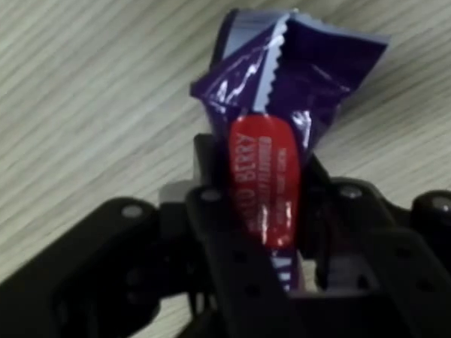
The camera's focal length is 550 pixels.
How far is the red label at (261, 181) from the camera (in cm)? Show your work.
Actual span ≈ 1.7 cm
Endpoints: (231, 181), (298, 181)
Apparent span = 298 - 231 = 67 px
Distance from the camera = focal length × actual span / apparent span = 550 × 1.7 / 67 = 14.0 cm
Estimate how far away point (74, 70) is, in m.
0.193
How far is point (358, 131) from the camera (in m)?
0.182
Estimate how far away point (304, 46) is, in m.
0.144
